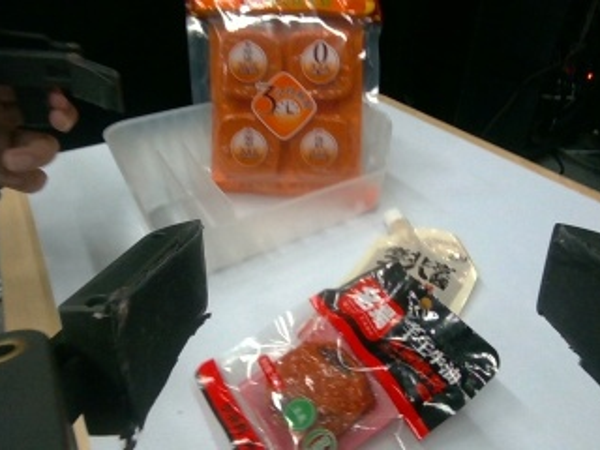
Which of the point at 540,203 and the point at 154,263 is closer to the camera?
the point at 154,263

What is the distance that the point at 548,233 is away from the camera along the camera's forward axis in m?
0.378

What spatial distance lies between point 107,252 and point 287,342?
0.659ft

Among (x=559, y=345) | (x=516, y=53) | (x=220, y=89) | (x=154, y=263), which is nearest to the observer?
(x=154, y=263)

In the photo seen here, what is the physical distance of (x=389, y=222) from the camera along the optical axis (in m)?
0.372

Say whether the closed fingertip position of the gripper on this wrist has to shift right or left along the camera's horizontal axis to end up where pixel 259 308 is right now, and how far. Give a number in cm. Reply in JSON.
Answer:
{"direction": "left", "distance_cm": 4.8}

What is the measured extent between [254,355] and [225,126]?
0.228 m

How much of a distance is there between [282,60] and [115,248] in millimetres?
231

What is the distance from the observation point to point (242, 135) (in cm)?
40.0

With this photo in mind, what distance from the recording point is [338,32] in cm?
37.6

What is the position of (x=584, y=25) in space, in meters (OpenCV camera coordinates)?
(1.115, -0.785, 1.506)

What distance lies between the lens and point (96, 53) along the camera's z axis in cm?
110.9

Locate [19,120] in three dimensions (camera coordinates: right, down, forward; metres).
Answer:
(-0.191, -0.071, 0.292)

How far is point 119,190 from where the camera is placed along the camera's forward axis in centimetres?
46.2

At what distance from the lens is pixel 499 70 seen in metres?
1.425

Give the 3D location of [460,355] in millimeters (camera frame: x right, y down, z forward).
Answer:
(95, 77, 235)

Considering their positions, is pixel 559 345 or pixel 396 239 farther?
pixel 396 239

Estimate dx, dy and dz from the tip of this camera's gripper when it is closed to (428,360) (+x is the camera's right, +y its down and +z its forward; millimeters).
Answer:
(60, 76, 130)

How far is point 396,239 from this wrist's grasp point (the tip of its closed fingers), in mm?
259

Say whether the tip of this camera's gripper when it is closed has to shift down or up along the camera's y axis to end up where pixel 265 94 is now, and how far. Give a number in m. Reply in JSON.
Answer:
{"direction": "up", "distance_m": 0.130}

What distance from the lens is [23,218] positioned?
1.490 feet

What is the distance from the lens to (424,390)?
0.228 m

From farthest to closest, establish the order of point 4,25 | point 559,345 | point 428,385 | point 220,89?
point 4,25 > point 220,89 > point 559,345 > point 428,385

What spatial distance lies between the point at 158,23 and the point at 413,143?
3.015 ft

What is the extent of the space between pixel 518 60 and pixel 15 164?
1.543 meters

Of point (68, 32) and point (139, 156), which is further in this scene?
point (68, 32)

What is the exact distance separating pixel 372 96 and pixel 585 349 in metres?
0.357
